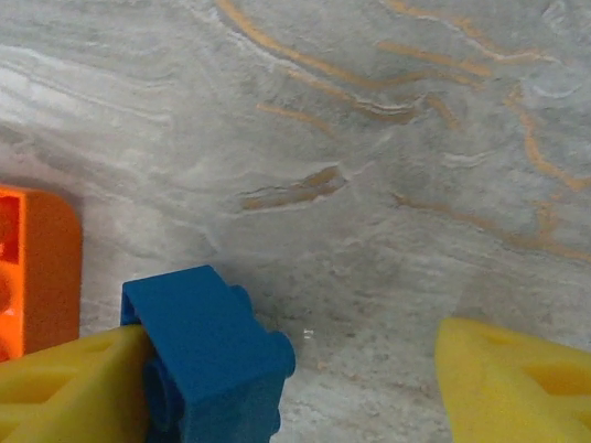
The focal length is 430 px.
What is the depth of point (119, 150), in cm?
10.2
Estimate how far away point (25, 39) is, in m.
0.102
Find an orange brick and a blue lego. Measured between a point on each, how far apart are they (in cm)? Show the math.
Orange brick: pixel (10, 241), depth ≈ 9.1 cm
Blue lego: pixel (218, 370), depth ≈ 7.6 cm
Difference in the image plane ≈ 5.1 cm
Depth difference = 9.1 - 7.6 = 1.5 cm
Straight-line distance = √(difference in the image plane² + depth difference²) = √(5.1² + 1.5²) = 5.3 cm
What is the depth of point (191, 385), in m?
0.074
